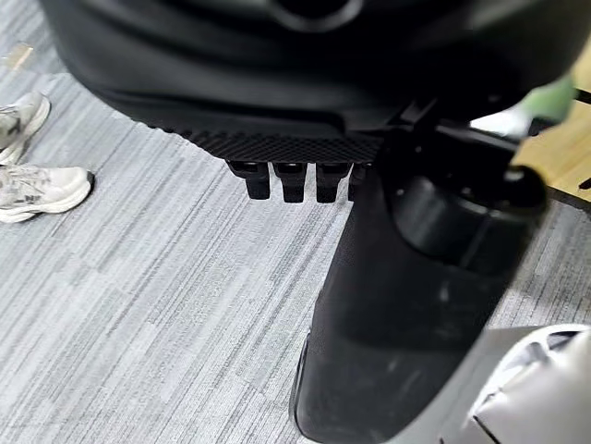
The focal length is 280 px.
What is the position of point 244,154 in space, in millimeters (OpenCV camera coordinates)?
(-19, -23, 85)

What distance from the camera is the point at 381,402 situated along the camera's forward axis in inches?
2.92

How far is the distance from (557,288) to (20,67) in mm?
1882

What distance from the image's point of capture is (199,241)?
0.701m

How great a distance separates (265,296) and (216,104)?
60.3 centimetres

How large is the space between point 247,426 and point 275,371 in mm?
114

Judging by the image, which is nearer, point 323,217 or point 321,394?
point 321,394

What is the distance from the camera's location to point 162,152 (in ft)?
2.660

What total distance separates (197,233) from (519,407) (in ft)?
2.278

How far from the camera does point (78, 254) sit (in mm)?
755

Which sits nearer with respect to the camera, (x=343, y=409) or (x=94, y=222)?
(x=343, y=409)

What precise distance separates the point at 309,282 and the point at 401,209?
57.8 cm

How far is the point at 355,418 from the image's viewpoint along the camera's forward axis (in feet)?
0.266

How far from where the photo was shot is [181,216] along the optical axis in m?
0.732

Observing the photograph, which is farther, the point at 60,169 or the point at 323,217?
the point at 60,169

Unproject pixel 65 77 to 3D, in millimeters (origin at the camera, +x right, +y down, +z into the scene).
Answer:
(-886, -565, 1015)

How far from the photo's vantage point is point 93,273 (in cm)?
72.8

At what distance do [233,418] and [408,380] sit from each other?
24.69 inches

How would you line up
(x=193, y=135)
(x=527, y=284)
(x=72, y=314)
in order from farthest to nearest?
(x=72, y=314)
(x=527, y=284)
(x=193, y=135)

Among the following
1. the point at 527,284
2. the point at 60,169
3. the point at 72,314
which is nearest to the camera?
the point at 527,284

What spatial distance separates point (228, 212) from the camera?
711 mm

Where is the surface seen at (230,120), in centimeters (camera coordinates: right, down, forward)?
(-1.7, -2.4, 6.1)

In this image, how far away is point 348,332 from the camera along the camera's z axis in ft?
0.228
